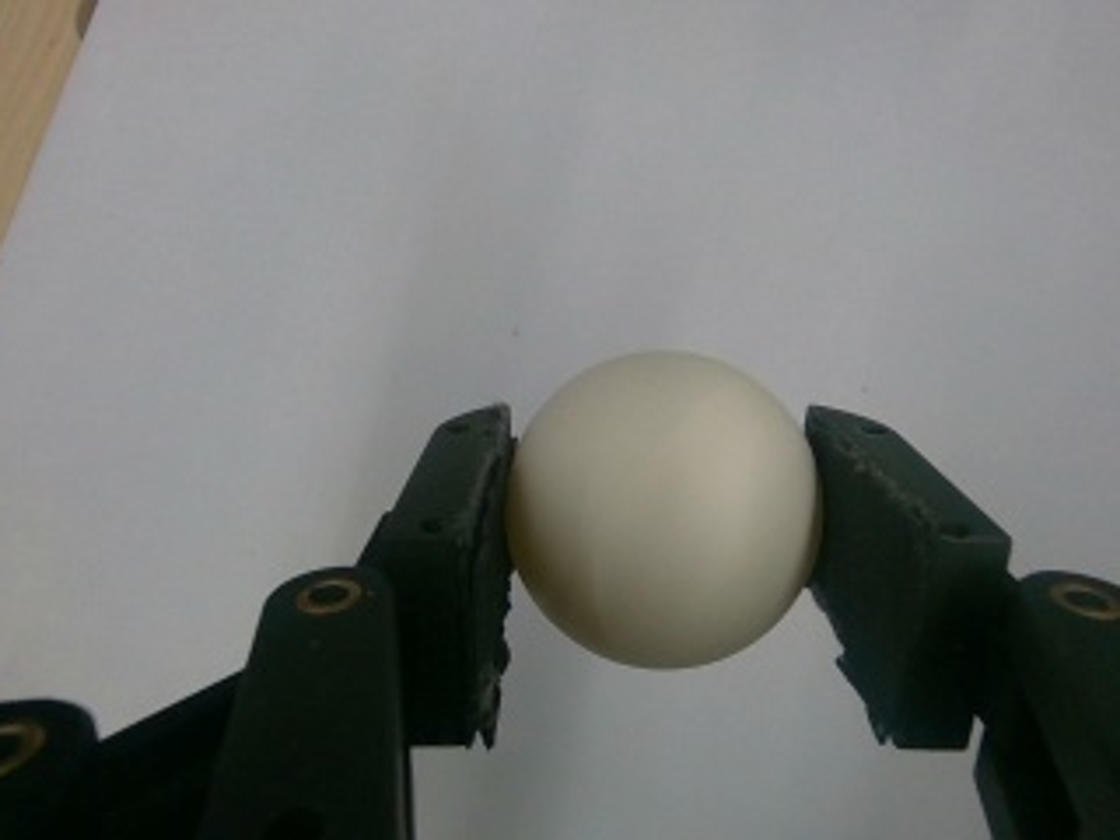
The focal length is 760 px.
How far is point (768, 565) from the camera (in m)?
0.074
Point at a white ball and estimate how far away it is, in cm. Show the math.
Position in the image: (659, 474)
Edge pixels: (663, 351), (663, 666)
Span in pixels = 666 − 351 = 315 px
True span ≈ 3.3 cm
Distance from the camera = focal length × true span ÷ span in pixels = 760 × 3.3 ÷ 315 = 8.0 cm
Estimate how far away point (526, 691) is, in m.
0.253
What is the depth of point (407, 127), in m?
0.314
